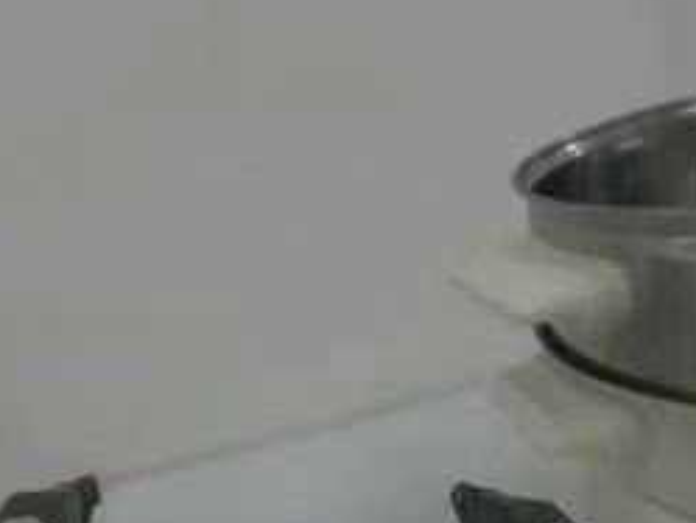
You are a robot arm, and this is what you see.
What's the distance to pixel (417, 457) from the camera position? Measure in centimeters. That's 66.2 cm.
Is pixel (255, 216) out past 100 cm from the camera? no
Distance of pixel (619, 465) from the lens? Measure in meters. Estimated at 0.386 m.
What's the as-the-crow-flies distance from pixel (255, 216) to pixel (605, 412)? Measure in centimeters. Close to 37.5 cm.
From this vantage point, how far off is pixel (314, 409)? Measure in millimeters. Close to 741 mm.
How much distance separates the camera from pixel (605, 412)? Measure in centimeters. Its depth is about 38.4 cm.
